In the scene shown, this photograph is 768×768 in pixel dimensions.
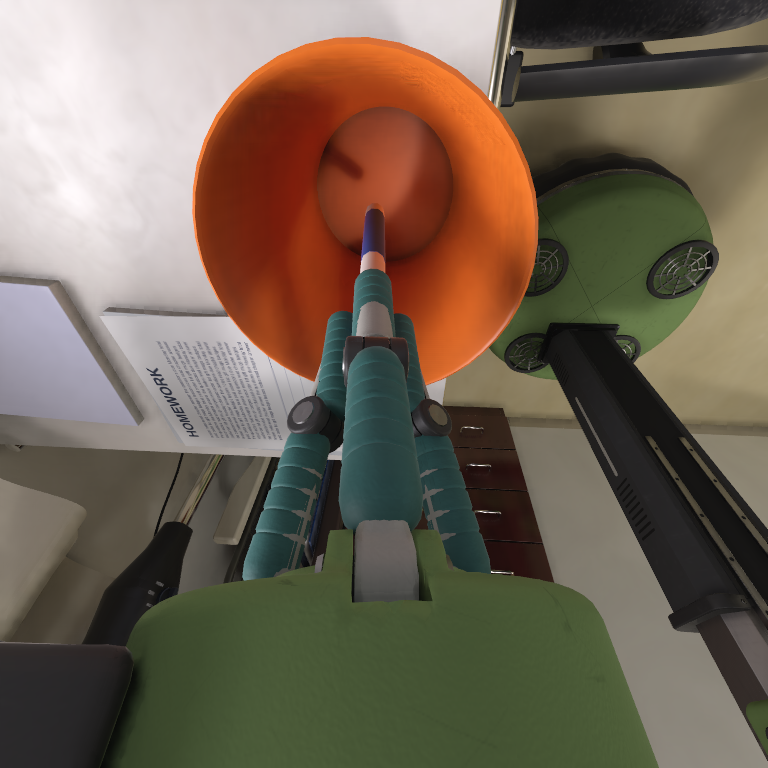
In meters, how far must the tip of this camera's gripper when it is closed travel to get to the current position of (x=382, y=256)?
0.055

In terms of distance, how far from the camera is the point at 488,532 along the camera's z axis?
1.002 m

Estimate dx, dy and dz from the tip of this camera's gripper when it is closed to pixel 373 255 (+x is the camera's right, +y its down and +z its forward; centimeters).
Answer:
(0.0, -4.0, 3.1)

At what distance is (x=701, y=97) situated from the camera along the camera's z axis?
745mm

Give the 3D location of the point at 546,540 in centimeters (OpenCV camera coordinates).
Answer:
(50.3, 48.4, 103.3)

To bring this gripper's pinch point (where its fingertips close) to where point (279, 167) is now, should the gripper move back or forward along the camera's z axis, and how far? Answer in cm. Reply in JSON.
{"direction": "forward", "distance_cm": 5.6}

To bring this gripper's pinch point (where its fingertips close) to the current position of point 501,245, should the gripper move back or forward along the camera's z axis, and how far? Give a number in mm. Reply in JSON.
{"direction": "forward", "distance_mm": 36}

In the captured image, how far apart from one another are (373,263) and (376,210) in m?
0.067

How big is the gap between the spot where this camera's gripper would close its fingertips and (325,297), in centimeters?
11.7

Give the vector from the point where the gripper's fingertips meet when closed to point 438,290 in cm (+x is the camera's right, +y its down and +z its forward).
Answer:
(4.2, -4.3, 10.0)

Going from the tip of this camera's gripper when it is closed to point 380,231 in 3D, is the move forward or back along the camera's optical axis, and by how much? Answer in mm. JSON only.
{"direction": "forward", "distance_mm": 54}

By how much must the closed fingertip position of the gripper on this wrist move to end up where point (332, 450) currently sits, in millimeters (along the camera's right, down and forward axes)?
(-12, 43, -20)

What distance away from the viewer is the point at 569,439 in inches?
52.32

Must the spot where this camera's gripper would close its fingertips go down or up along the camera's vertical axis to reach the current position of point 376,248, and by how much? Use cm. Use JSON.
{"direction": "up", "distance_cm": 4.6}

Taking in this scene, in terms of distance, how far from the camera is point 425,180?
0.815 feet

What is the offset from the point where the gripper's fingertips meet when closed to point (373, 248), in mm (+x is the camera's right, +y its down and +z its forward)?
(0, -46, 36)

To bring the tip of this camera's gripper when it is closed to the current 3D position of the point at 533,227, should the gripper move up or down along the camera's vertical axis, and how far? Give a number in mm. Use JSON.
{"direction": "up", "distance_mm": 39}

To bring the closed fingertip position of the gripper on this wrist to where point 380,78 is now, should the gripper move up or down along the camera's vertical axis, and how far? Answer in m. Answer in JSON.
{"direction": "up", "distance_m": 0.104}
